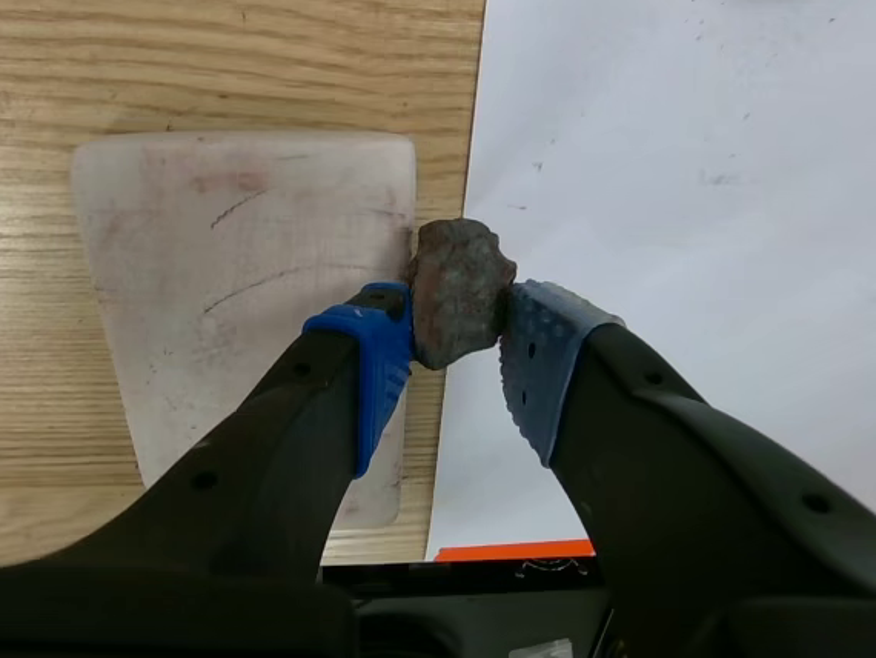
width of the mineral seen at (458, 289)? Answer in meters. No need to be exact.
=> About 0.02m across.
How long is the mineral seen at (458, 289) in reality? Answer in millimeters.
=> Maybe 30mm.
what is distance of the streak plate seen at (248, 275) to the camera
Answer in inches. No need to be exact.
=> That's 4in.
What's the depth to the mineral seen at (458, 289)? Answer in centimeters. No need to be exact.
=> I'd say 13cm.
